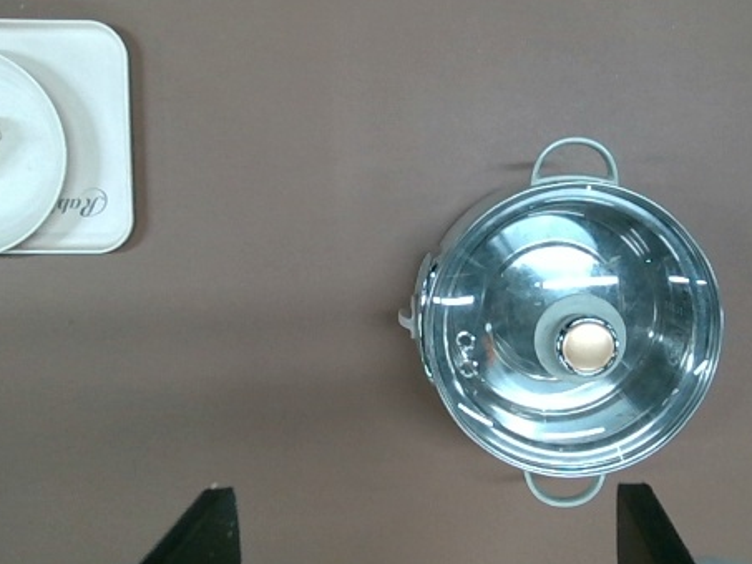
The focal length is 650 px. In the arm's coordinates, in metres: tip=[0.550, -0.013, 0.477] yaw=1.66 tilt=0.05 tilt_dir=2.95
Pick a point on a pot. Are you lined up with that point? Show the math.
Pot: at (563, 319)
Where the gripper would land: (447, 306)
Error right in the picture ≈ 0.087 m
Error up in the picture ≈ -0.005 m
Picture right, in the arm's axes = (cos(yaw), sin(yaw)) = (cos(1.66), sin(1.66)) = (-0.089, 0.996)
Picture up, in the arm's axes = (-sin(yaw), cos(yaw)) = (-0.996, -0.089)
Move = error right * picture right + error up * picture up = 0.087 * (-0.089, 0.996) + (-0.005) * (-0.996, -0.089) = (-0.003, 0.087) m
New position = tip + move = (0.550, -0.013) + (-0.003, 0.087) = (0.547, 0.074) m
Length of the move = sqrt((-0.003)^2 + 0.087^2) = 0.087 m
Lined up (within 0.02 m)? 0.087 >= 0.02, so no
